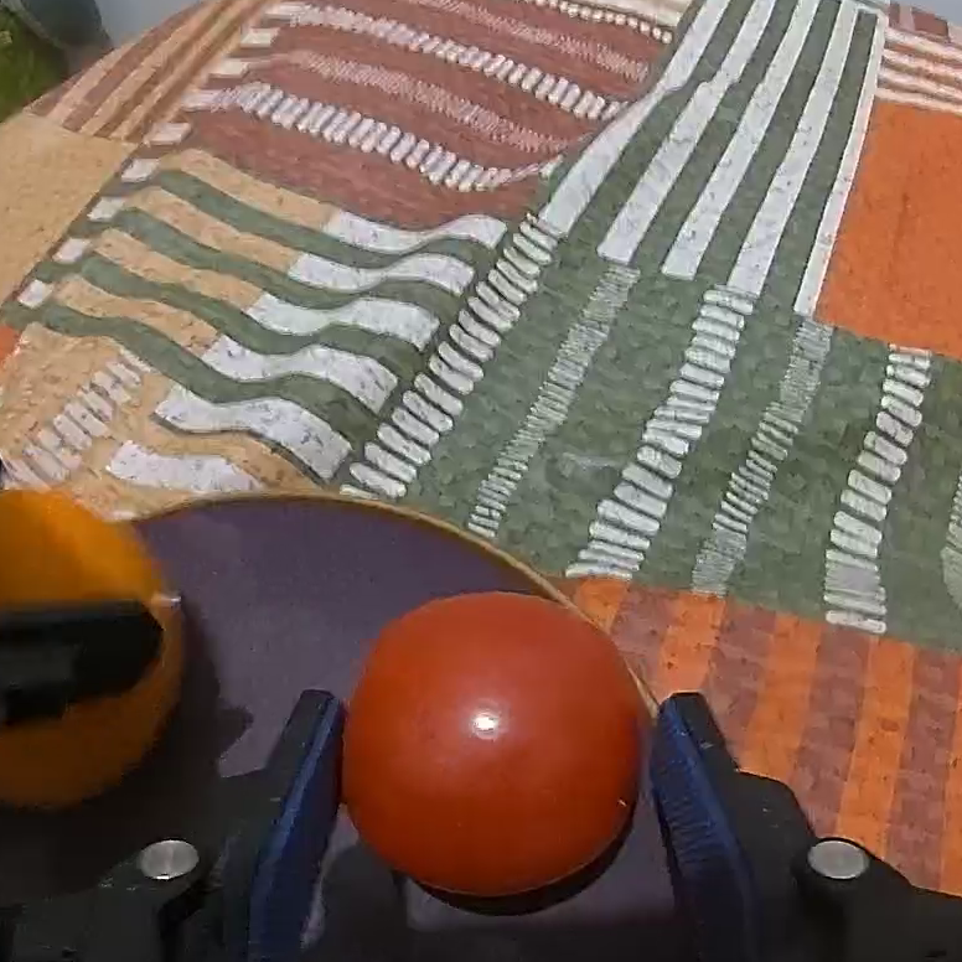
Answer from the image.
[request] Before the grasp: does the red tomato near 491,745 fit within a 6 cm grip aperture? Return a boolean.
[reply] true
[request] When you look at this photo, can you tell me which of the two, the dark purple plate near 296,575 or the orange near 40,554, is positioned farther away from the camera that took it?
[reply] the dark purple plate
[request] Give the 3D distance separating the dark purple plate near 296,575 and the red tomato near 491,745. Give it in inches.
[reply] 3.1 in
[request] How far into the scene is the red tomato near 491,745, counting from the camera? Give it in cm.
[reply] 9.7 cm
